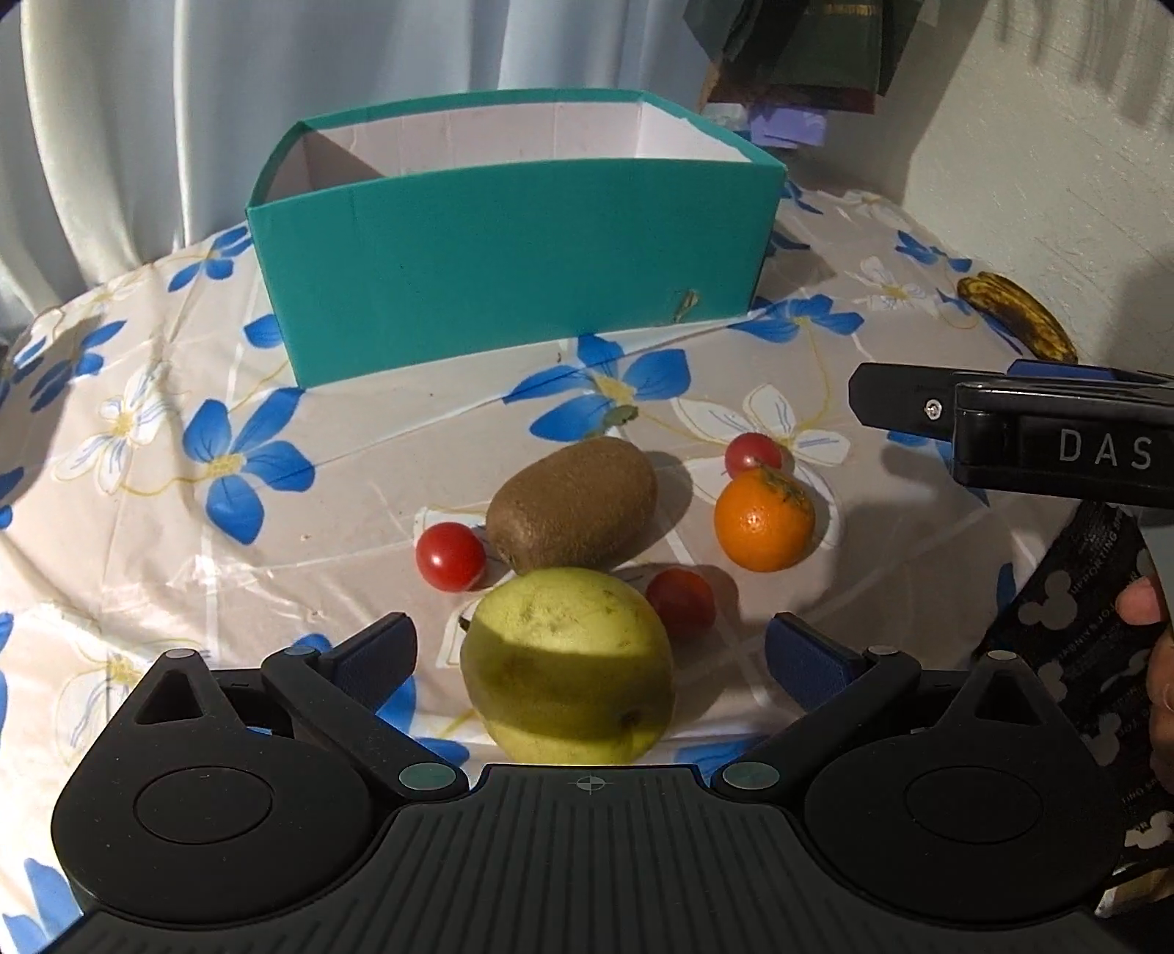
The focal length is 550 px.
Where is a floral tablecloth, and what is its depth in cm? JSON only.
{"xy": [147, 529], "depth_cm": 20.4}
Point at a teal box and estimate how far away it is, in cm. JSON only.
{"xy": [513, 257], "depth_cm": 25.5}
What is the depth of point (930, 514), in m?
0.246
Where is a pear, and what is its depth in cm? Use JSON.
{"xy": [569, 664], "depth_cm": 13.2}
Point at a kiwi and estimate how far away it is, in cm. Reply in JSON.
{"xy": [573, 505], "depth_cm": 19.3}
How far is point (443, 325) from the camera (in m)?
0.273
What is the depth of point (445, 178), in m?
0.210
